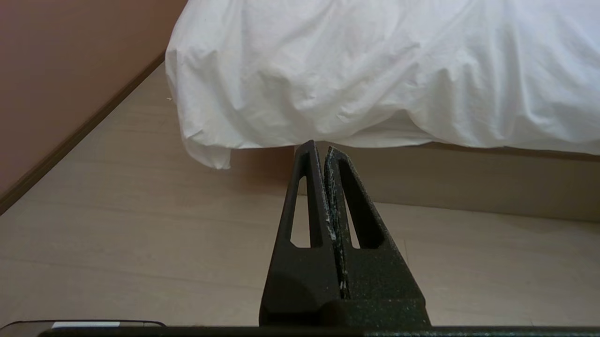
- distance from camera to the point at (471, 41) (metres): 0.525
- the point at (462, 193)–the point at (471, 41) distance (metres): 0.523
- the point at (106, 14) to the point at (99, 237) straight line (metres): 0.969
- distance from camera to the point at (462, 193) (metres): 0.914
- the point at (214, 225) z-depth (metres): 0.909
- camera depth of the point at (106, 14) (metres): 1.271
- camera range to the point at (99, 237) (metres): 0.877
